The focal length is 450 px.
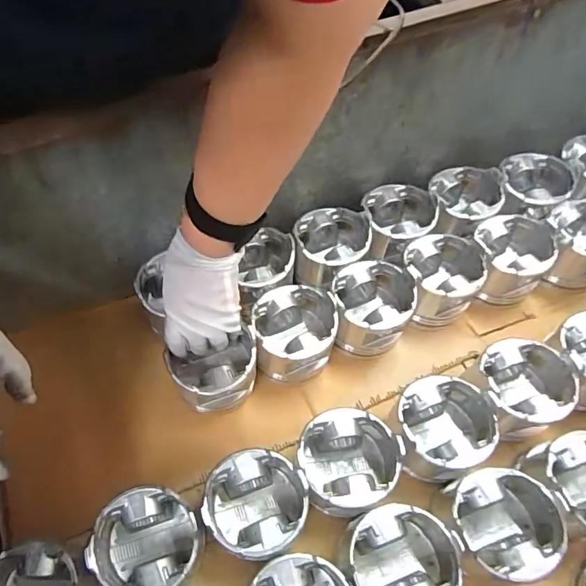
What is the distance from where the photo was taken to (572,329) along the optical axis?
1.852 ft

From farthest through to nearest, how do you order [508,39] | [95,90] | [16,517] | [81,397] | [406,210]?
[406,210]
[508,39]
[81,397]
[16,517]
[95,90]

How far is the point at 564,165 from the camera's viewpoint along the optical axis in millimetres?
727

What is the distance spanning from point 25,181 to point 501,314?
62.1 cm

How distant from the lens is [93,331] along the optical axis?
55.0 centimetres

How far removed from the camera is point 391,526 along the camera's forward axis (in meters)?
0.419

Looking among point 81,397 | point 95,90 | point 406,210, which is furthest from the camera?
point 406,210

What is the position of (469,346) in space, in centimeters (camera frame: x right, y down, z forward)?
(23.1, 7.6, 62.3)

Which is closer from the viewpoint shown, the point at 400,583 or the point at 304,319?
the point at 400,583

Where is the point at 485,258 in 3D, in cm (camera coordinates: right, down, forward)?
(23.6, -3.7, 60.5)

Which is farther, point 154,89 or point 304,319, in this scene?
point 304,319

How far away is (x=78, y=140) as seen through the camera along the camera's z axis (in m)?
0.430

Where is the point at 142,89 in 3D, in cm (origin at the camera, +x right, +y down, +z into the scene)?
(-14.0, -18.3, 42.7)

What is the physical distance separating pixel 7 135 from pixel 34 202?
0.272 ft

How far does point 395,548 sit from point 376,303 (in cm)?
30.5

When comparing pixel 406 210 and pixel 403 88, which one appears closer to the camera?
pixel 403 88

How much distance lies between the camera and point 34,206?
45.8cm

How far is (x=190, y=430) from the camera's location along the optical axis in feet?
1.778

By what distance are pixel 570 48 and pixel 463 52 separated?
0.543ft

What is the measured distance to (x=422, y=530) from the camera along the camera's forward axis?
1.471ft

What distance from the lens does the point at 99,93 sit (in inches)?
16.17

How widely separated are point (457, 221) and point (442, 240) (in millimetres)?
64

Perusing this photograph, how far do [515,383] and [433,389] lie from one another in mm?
141
